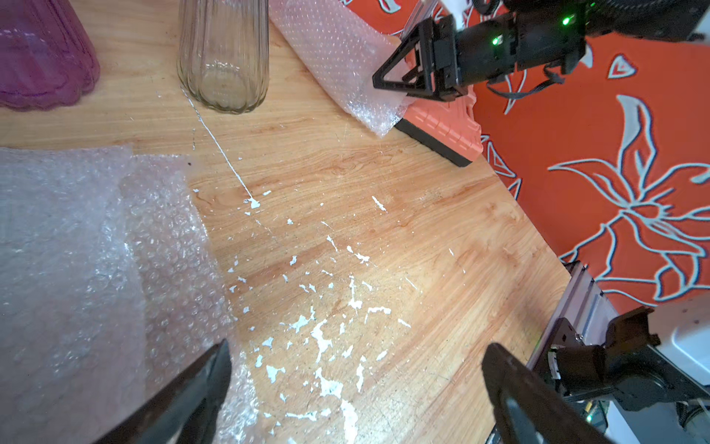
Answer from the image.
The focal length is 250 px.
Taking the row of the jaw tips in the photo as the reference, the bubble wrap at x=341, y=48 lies above it.
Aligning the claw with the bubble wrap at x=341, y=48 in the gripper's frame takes 0.025 m to the left and 0.127 m up.
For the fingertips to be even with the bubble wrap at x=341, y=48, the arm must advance 0.368 m.
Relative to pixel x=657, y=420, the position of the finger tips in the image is higher.
